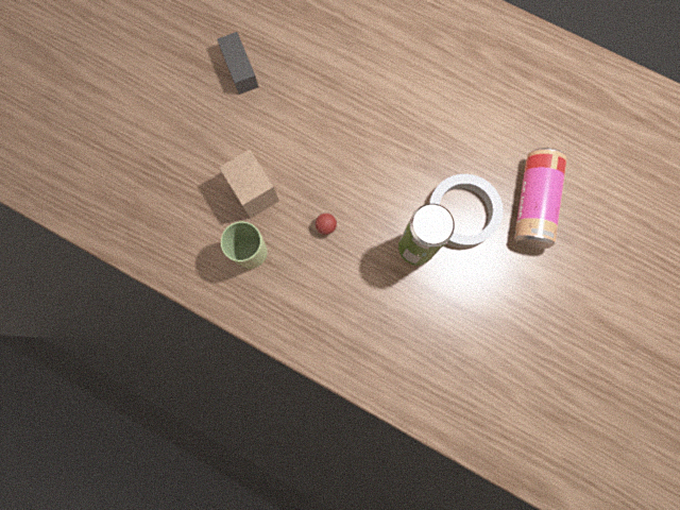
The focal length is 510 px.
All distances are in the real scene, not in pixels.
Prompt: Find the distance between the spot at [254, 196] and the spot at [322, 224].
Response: roughly 10 centimetres

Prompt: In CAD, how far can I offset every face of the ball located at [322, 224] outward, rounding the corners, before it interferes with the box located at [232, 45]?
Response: roughly 23 centimetres

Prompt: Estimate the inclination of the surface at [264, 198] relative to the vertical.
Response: roughly 1 degree

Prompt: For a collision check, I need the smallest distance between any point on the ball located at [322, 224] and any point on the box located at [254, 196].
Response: roughly 6 centimetres

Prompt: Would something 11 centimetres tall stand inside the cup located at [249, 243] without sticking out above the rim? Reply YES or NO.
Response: NO

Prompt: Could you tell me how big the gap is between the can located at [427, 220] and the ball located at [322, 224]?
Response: roughly 9 centimetres

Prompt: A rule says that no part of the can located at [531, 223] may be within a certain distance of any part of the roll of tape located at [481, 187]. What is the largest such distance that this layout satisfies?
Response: roughly 2 centimetres

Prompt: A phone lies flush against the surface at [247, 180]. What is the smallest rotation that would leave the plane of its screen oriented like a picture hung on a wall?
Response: roughly 90 degrees

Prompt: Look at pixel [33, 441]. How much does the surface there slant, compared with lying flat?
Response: roughly 90 degrees

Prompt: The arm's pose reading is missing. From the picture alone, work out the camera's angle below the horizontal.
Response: roughly 79 degrees

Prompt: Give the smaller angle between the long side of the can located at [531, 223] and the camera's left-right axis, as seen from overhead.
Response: roughly 78 degrees

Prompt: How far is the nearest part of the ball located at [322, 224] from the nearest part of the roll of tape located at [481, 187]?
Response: roughly 13 centimetres

